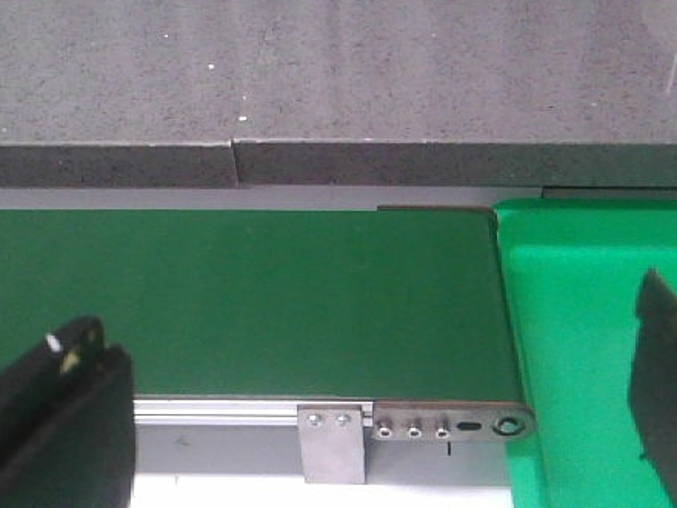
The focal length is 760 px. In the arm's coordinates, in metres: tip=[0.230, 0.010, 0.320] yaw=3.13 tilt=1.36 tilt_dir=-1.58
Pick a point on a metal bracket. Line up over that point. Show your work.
Metal bracket: at (331, 430)
Where the gripper would land: below the image
Offset right in the image ≈ -0.030 m
Offset up in the image ≈ 0.176 m
Image right, in the arm's axes = (cos(yaw), sin(yaw)) = (cos(3.13), sin(3.13)) = (-1.000, 0.012)
Image up, in the arm's axes = (-sin(yaw), cos(yaw)) = (-0.012, -1.000)
Move = offset right × image right + offset up × image up = -0.030 × (-1.000, 0.012) + 0.176 × (-0.012, -1.000) = (0.028, -0.176) m
New position = tip + move = (0.230, 0.010) + (0.028, -0.176) = (0.258, -0.166) m
Distance to move = √(0.028² + (-0.176)²) = 0.178 m
Lined up to begin with (within 0.02 m)? 0.178 ≥ 0.02, so no
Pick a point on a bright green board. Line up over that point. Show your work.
Bright green board: at (260, 305)
Where the gripper would land: below the image
Offset right in the image ≈ -0.072 m
Offset up in the image ≈ 0.242 m
Image right, in the arm's axes = (cos(yaw), sin(yaw)) = (cos(3.13), sin(3.13)) = (-1.000, 0.012)
Image up, in the arm's axes = (-sin(yaw), cos(yaw)) = (-0.012, -1.000)
Move = offset right × image right + offset up × image up = -0.072 × (-1.000, 0.012) + 0.242 × (-0.012, -1.000) = (0.069, -0.243) m
New position = tip + move = (0.230, 0.010) + (0.069, -0.243) = (0.299, -0.233) m
Distance to move = √(0.069² + (-0.243)²) = 0.253 m
Lined up to begin with (within 0.02 m)? 0.253 ≥ 0.02, so no
